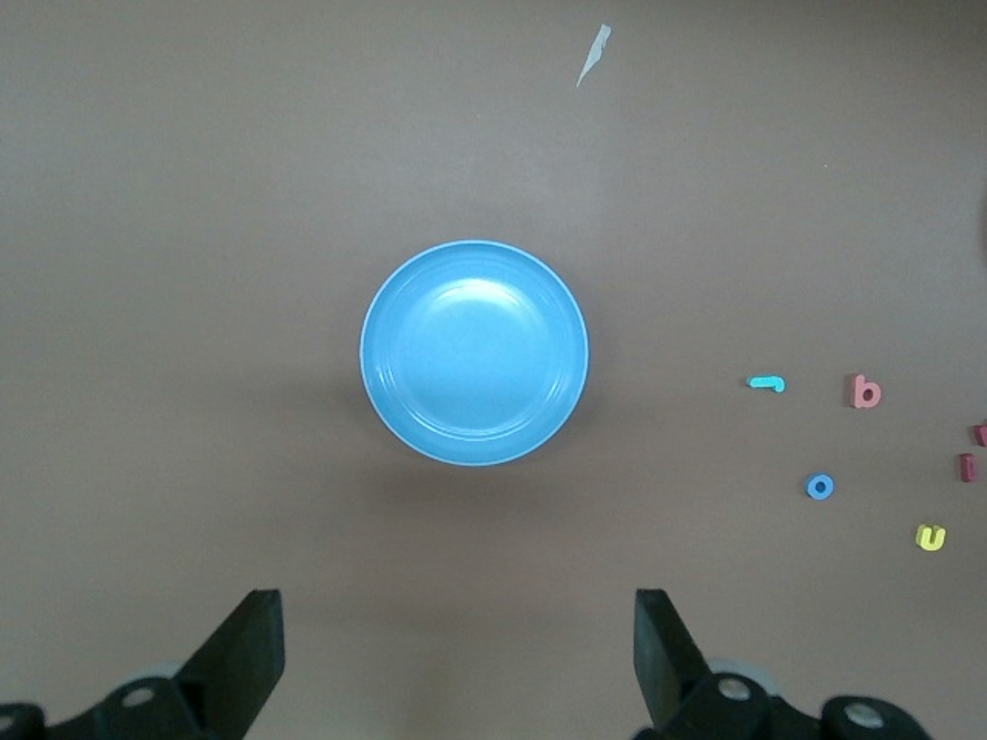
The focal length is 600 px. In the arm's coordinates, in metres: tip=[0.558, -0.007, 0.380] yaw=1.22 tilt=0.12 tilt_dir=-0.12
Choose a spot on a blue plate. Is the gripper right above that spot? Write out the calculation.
Blue plate: at (474, 346)
Spot straight below the gripper: (475, 361)
Error right in the picture ≈ -0.001 m
Error up in the picture ≈ 0.015 m
Picture right, in the arm's axes = (cos(yaw), sin(yaw)) = (cos(1.22), sin(1.22)) = (0.344, 0.939)
Picture up, in the arm's axes = (-sin(yaw), cos(yaw)) = (-0.939, 0.344)
Move = error right × picture right + error up × picture up = -0.001 × (0.344, 0.939) + 0.015 × (-0.939, 0.344) = (-0.014, 0.004) m
Target = tip + move = (0.558, -0.007) + (-0.014, 0.004) = (0.544, -0.003) m
Distance to move = √((-0.014)² + 0.004²) = 0.015 m
Lined up (within 0.02 m)? 0.015 < 0.02, so yes
